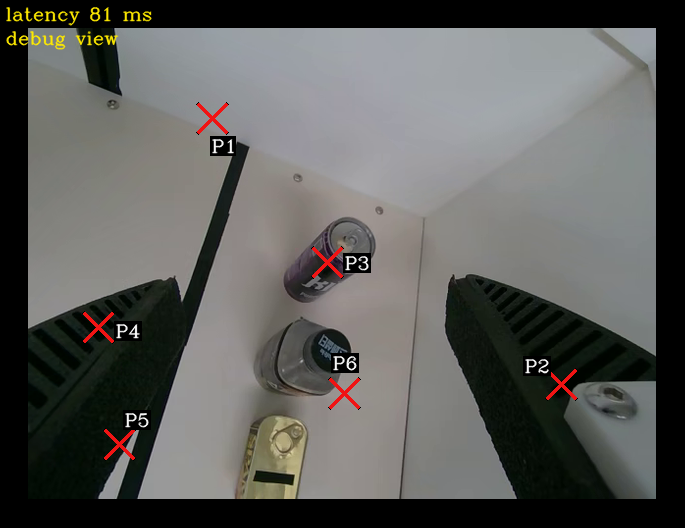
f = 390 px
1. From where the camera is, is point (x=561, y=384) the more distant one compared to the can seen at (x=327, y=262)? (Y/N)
N.
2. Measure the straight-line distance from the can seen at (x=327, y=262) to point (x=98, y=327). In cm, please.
31.5
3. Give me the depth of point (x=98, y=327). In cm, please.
8.3
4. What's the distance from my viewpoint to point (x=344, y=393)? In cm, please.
49.7
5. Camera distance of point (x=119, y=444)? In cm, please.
7.8
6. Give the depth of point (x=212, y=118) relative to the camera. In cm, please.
51.9
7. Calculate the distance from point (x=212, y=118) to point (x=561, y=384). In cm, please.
54.4
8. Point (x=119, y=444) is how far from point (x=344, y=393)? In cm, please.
44.2
